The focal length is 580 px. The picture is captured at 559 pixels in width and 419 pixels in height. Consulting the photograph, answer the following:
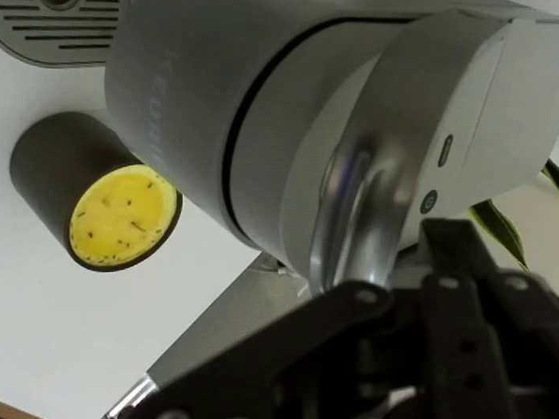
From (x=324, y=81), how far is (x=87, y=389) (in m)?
0.546

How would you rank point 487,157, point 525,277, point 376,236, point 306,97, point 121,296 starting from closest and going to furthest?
point 525,277 → point 376,236 → point 306,97 → point 487,157 → point 121,296

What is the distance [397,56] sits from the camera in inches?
7.40

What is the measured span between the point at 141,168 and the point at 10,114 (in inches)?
4.18

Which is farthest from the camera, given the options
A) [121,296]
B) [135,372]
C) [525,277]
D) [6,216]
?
[135,372]

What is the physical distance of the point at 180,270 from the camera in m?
0.650

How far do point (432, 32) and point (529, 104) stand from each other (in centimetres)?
15.9

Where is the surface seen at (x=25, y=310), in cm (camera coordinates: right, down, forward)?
(-22.0, 8.8, 54.6)

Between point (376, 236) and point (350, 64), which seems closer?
point (376, 236)

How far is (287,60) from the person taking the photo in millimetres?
207

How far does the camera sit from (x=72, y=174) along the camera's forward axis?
0.425 meters

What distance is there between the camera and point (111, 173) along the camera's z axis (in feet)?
1.369

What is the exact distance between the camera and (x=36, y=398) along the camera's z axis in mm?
604

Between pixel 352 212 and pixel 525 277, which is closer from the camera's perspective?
pixel 525 277

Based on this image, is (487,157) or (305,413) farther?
(487,157)

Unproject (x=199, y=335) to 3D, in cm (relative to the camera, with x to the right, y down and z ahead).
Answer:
(-15.6, 24.9, 119.2)

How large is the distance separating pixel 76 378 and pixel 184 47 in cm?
48.5

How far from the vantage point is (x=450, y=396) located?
0.083m

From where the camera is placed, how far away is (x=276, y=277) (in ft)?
3.988

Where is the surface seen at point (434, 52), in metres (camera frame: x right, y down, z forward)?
(0.052, -0.053, 0.189)

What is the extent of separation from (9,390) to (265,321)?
0.639 meters

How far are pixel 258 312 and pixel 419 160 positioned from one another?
3.430ft

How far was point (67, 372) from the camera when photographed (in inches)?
24.13
